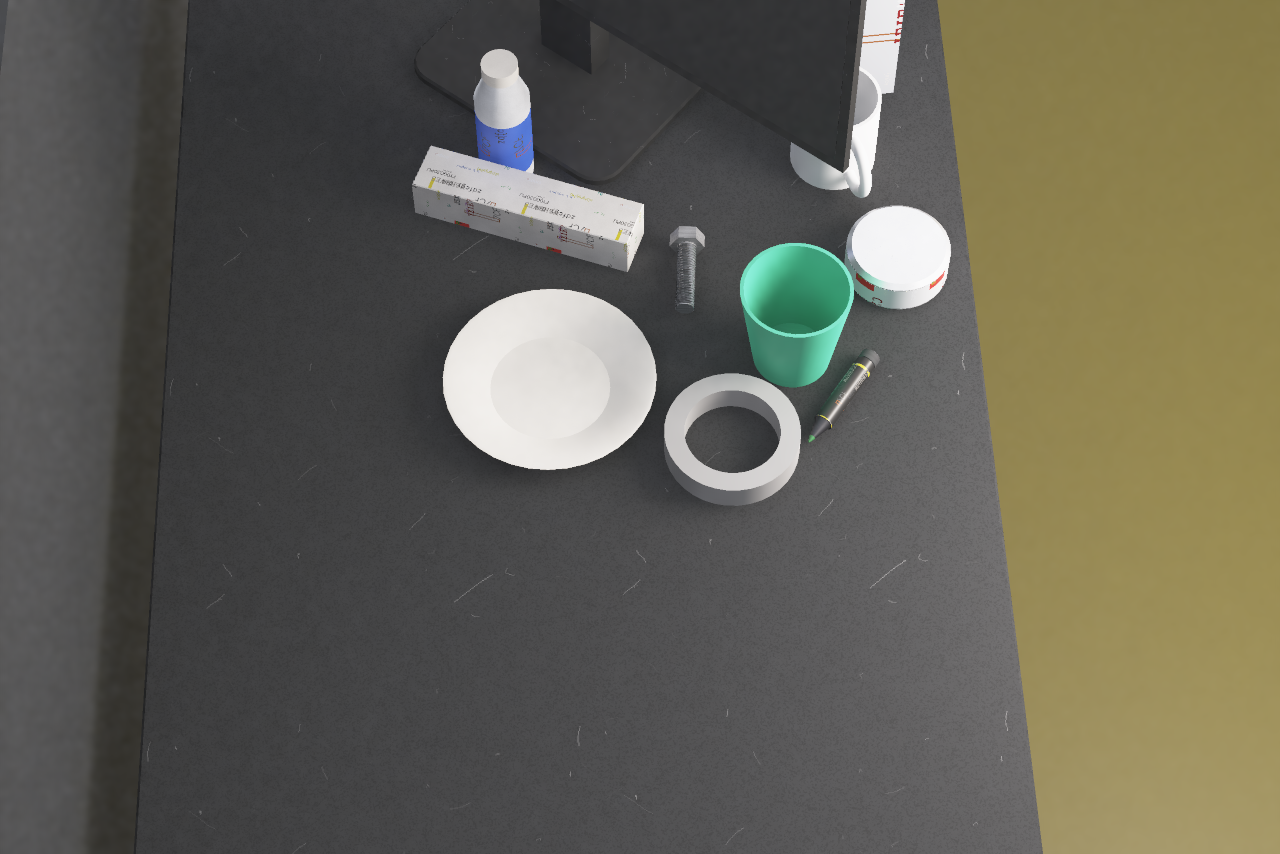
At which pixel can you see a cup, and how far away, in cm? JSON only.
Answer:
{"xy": [795, 306], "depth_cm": 215.7}

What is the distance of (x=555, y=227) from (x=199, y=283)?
0.976 ft

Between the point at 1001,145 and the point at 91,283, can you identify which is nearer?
the point at 91,283

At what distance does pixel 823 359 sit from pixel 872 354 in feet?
0.163

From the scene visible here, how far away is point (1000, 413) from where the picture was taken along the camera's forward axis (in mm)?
3000

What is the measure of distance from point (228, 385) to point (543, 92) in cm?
38.2

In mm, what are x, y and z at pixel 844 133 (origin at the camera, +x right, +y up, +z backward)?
(160, 230, -2094)

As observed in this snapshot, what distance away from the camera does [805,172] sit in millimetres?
2242

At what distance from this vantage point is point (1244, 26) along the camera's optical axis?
3.289 meters

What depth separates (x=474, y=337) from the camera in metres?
2.152

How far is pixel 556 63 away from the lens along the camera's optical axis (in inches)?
90.75

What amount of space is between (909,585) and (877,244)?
29.7 cm

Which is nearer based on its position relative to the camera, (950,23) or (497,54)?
(497,54)

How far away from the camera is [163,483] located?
6.891 ft

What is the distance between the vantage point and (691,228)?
2196 mm

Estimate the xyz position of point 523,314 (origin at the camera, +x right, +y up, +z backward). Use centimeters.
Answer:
(-9.4, 9.1, -216.7)

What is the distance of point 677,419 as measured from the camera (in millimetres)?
2102

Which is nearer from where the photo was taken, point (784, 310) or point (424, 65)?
point (784, 310)

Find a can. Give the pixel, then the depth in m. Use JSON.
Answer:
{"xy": [897, 257], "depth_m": 2.168}
